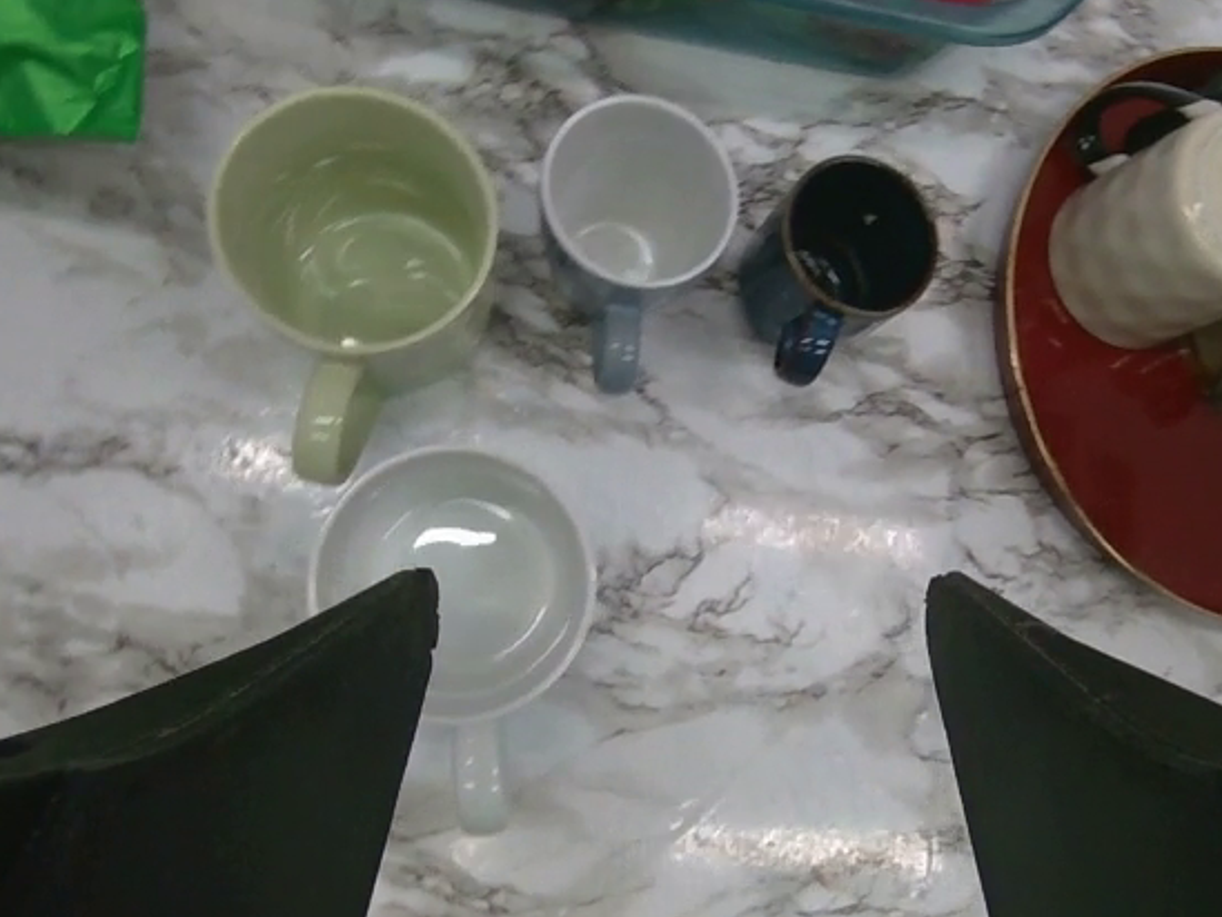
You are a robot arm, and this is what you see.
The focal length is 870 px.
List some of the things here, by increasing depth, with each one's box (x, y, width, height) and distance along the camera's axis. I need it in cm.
- light green mug: [207, 87, 292, 396], 34.8 cm
- white mug: [307, 447, 290, 388], 34.9 cm
- white and blue mug: [541, 96, 198, 298], 36.5 cm
- dark blue mug: [739, 156, 198, 229], 37.9 cm

